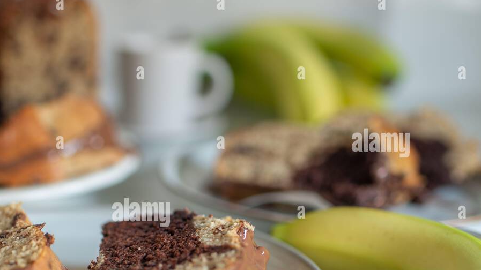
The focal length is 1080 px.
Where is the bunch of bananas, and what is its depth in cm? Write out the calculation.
Location: (308, 68)
Edge pixels: (206, 46), (397, 76)
Apparent size = sqrt((397 - 206)^2 + (76 - 46)^2) = 193 px
Physical size: about 16.2 cm
Distance from the camera = focal length * physical size / apparent size = 1080 * 16.2 / 193 = 90.7 cm
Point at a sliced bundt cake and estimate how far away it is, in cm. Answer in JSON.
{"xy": [31, 148], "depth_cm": 64.4}
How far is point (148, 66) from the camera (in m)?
0.842
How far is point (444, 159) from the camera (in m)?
0.678
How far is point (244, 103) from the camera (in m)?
0.973
